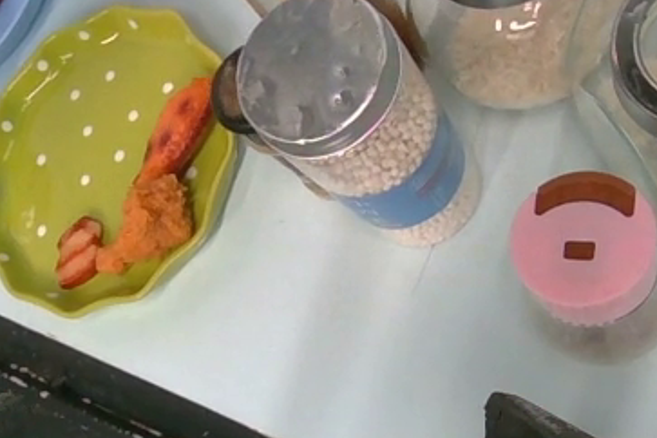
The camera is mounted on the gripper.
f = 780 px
[request] If paint floods the photo upward from the bottom, does the pink-lidded jar at column 587, row 243 stay clear of it longer than the silver-lidded jar at column 335, row 95?
[reply] no
[request] In a left-right mirrored copy of the photo, which side of the pink-lidded jar at column 587, row 243 is the silver-lidded jar at column 335, row 95 on, left or right?
[reply] right
[request] Would moving the gripper rightward in the image take it from the pink-lidded jar at column 587, row 243 toward the silver-lidded jar at column 335, row 95?
[reply] no
